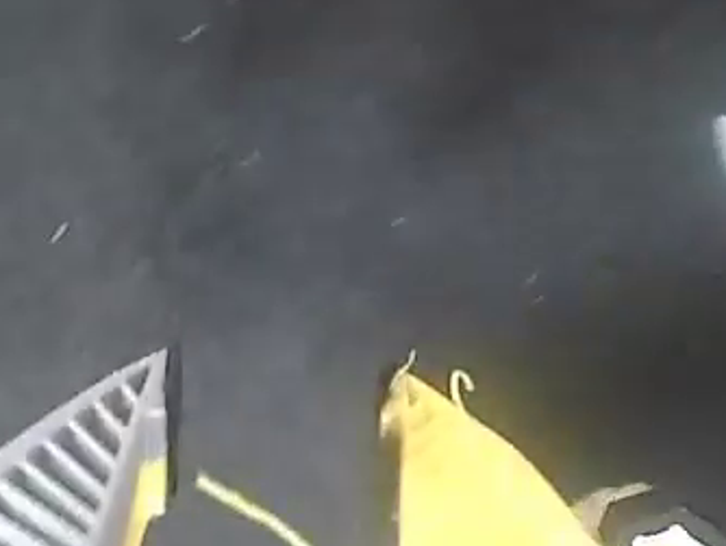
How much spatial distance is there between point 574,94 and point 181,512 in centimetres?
10.9

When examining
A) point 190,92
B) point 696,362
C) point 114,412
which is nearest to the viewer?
point 114,412

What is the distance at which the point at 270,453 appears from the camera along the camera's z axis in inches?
7.54

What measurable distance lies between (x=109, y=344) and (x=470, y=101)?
7.7cm

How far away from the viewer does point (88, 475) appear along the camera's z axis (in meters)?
0.103

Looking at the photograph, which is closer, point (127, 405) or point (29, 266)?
point (127, 405)

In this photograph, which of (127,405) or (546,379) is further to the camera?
(546,379)

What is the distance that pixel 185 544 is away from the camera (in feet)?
0.656

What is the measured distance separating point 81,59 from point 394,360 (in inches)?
3.07

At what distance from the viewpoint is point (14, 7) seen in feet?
0.485

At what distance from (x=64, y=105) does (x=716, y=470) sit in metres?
0.144

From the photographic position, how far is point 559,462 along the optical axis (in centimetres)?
20.0

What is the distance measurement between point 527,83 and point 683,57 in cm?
2.5

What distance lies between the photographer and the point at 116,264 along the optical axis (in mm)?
170

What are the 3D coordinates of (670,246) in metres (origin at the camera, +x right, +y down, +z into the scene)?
(0.054, -0.005, 0.180)

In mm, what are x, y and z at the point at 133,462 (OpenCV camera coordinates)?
(-26, 21, 109)

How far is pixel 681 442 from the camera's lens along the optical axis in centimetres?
20.1

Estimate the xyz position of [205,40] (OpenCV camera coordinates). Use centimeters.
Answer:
(-2.5, -3.7, 15.4)

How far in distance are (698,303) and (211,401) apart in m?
0.091

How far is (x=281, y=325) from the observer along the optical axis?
179 millimetres

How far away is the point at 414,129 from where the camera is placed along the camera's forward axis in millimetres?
164

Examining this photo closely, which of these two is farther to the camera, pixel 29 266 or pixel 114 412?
pixel 29 266

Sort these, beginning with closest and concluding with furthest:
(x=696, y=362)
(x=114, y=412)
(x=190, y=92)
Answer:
(x=114, y=412) < (x=190, y=92) < (x=696, y=362)
